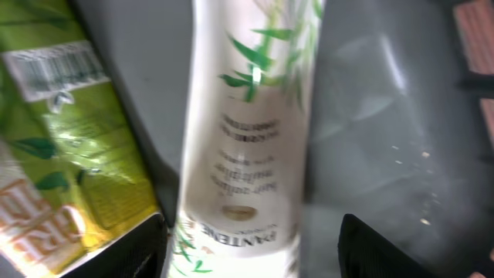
Q: sideways and vertical correction to aim the gripper at the white Pantene bottle @ [247, 123]?
A: Right by 0.001 m / up by 0.042 m
